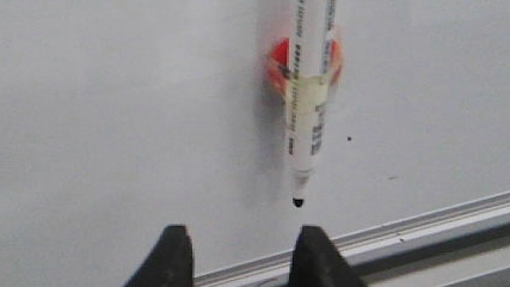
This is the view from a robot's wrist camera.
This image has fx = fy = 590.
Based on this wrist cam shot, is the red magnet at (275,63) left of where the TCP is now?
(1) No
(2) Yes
(1)
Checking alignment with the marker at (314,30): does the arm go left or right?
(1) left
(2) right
(2)
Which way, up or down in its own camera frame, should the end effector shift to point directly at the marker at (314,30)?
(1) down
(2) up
(2)
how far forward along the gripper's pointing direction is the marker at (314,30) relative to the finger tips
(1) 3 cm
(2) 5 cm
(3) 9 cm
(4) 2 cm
(3)
